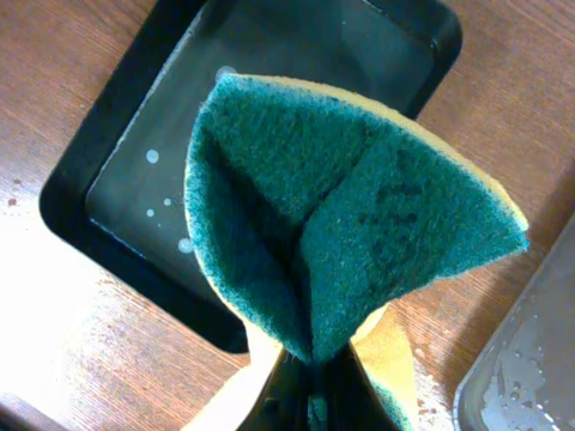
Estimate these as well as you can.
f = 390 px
Of the spot at pixel (525, 204) and the spot at pixel (125, 408), nearest the camera position is the spot at pixel (525, 204).
The z-distance from the camera to the spot at pixel (149, 210) is 0.31 m.
In the real scene, the spot at pixel (125, 408) and the spot at pixel (191, 114) are separated by 0.24 m, point to point.
In this image, the depth of the spot at pixel (149, 65) is roughly 0.29 m.
From the lens, the spot at pixel (191, 114) is about 0.30 m away.
